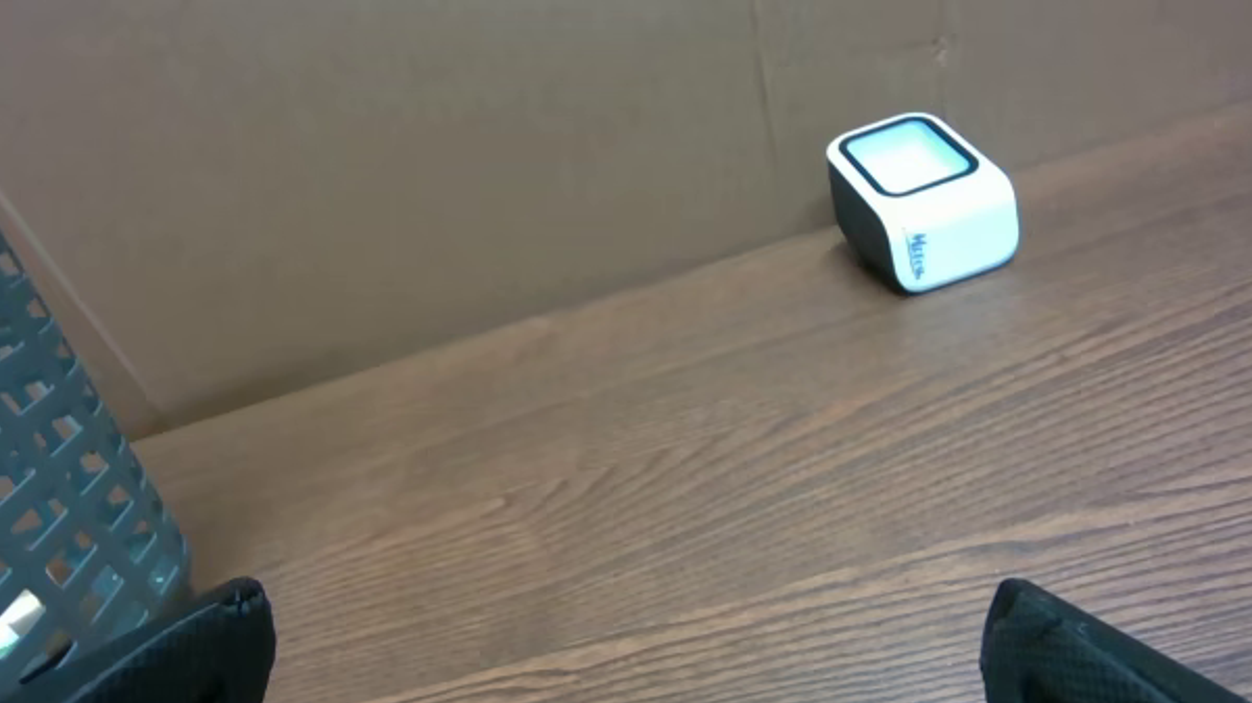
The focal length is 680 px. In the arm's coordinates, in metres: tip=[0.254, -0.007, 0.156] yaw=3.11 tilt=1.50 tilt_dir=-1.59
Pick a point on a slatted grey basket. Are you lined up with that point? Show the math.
Slatted grey basket: at (63, 539)
Going straight down, the gripper lands: below the image
Error right in the image ≈ -0.270 m
Error up in the image ≈ 0.155 m
Image right, in the arm's axes = (cos(yaw), sin(yaw)) = (cos(3.11), sin(3.11)) = (-1.000, 0.032)
Image up, in the arm's axes = (-sin(yaw), cos(yaw)) = (-0.032, -1.000)
Move = error right * image right + error up * image up = -0.270 * (-1.000, 0.032) + 0.155 * (-0.032, -1.000) = (0.265, -0.164) m
Target = tip + move = (0.254, -0.007) + (0.265, -0.164) = (0.519, -0.171) m
Length of the move = sqrt(0.265^2 + (-0.164)^2) = 0.312 m
Lined up (within 0.02 m)? 0.312 >= 0.02, so no
